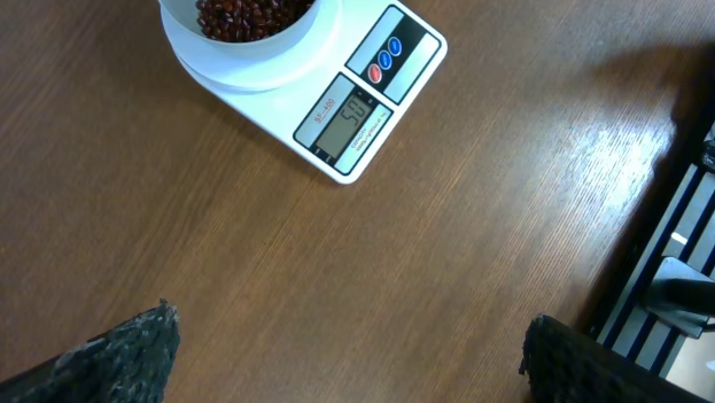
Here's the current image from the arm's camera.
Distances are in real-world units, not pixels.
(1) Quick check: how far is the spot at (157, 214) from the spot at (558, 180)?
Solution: Just about 34.4 cm.
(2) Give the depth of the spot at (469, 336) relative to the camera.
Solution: Close to 30.7 cm.
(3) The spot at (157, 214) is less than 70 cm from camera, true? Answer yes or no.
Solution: Yes.
